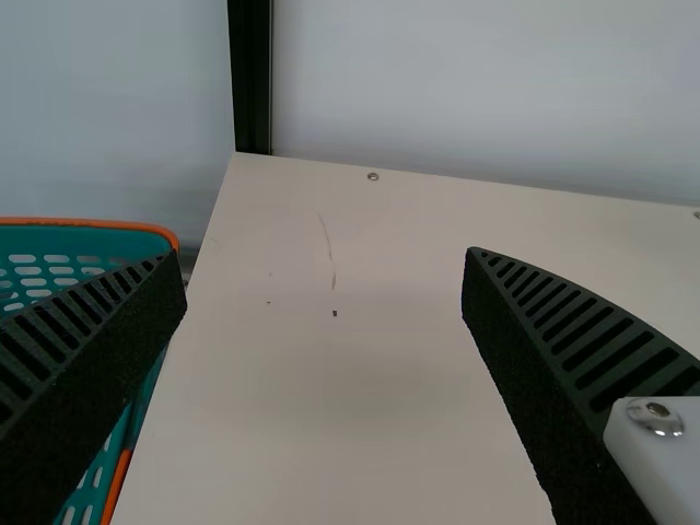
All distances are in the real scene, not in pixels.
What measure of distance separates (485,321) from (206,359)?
0.874 feet

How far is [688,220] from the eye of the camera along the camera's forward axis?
55.3 cm

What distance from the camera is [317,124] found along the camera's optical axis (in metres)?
0.537

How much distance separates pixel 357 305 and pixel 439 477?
0.496 feet

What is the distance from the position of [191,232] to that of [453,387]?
0.487m

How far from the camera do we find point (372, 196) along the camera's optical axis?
0.491 metres

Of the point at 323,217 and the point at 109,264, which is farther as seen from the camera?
the point at 109,264

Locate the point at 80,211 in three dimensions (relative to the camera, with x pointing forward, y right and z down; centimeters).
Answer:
(63.3, -40.4, -6.6)

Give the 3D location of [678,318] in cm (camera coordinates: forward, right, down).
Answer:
(42.8, 33.3, 6.4)

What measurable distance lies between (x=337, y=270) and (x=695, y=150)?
20.69 inches

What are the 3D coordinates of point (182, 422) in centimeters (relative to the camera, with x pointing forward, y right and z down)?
(29.2, -11.6, 11.5)

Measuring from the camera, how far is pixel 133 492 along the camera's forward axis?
26.0 centimetres

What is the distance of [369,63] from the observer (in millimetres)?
484

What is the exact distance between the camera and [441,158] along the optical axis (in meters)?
0.574

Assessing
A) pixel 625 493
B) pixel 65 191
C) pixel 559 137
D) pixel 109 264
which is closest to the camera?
pixel 625 493

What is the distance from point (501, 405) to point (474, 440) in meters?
0.040

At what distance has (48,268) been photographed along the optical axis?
0.488m

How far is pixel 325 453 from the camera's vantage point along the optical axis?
29.3cm

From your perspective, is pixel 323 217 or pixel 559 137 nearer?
pixel 323 217

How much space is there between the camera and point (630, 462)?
0.061 metres

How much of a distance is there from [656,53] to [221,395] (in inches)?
22.68

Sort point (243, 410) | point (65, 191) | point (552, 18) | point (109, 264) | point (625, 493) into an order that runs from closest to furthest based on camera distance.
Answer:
point (625, 493), point (243, 410), point (552, 18), point (109, 264), point (65, 191)
